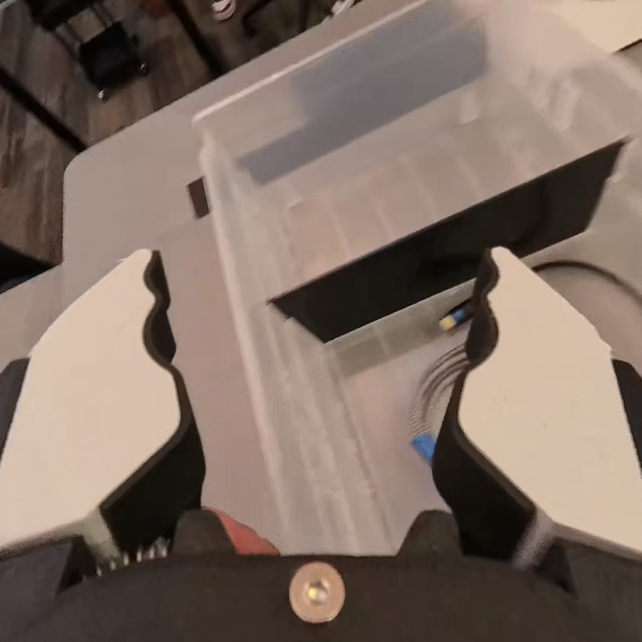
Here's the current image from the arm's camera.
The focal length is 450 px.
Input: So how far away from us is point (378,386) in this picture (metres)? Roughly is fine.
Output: 0.28
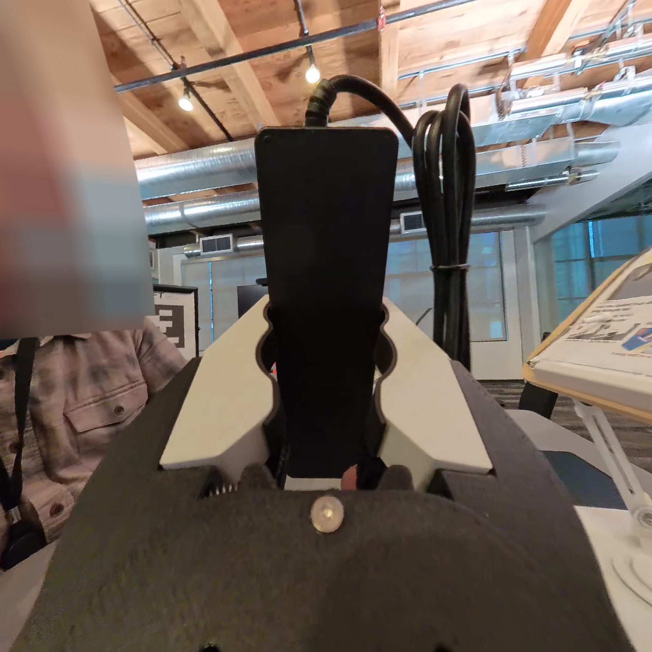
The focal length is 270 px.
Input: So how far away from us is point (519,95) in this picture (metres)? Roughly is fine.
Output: 2.35
